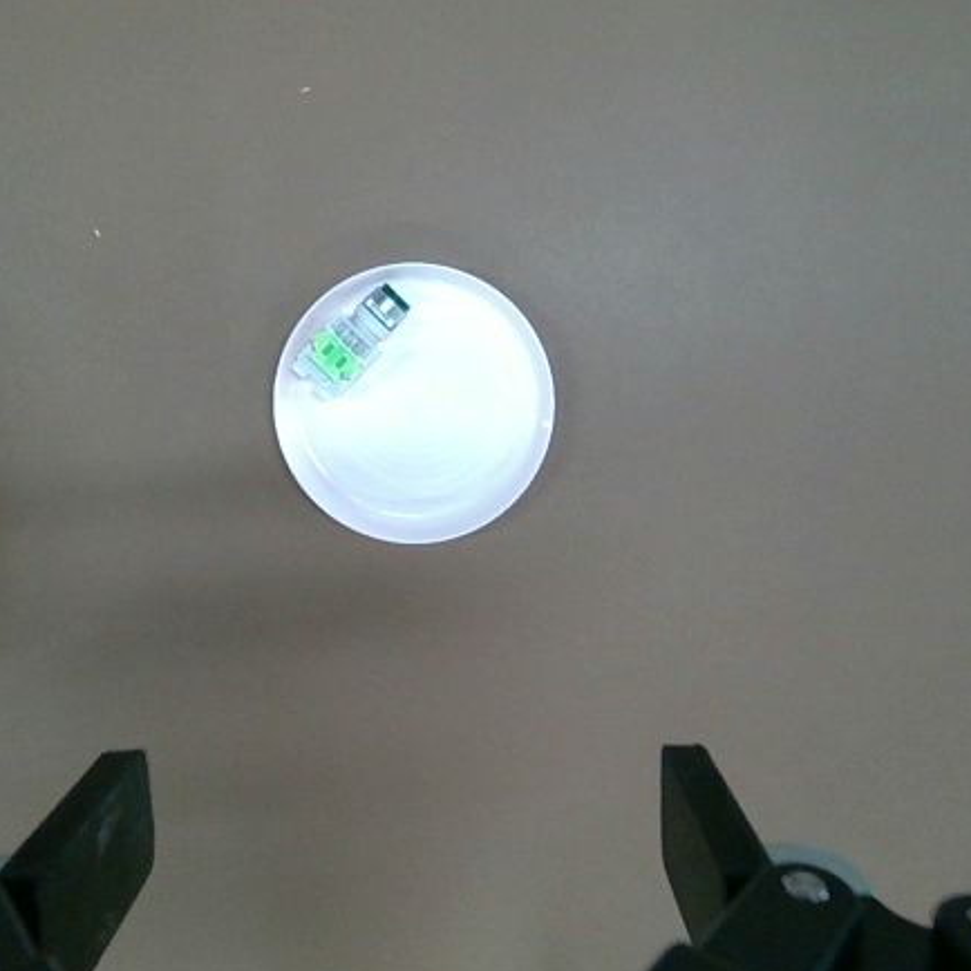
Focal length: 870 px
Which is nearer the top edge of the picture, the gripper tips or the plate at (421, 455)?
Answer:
The plate at (421, 455).
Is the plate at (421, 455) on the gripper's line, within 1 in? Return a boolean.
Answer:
True
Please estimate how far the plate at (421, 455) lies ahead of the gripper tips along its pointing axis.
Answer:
0.426 m.
